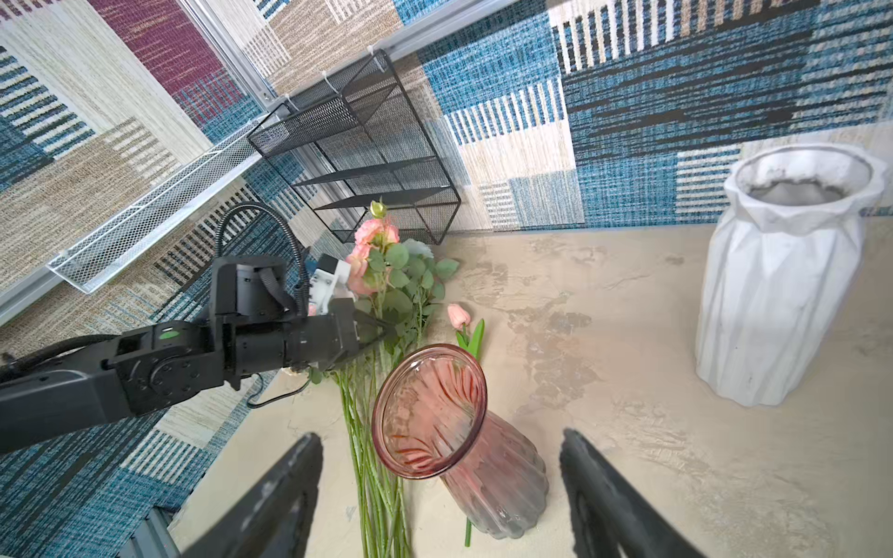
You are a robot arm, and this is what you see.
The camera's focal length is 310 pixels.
Please estimate the fingertips' distance from the white faceted vase at column 783, row 289.
a. 27 centimetres
b. 19 centimetres
Answer: a. 27 centimetres
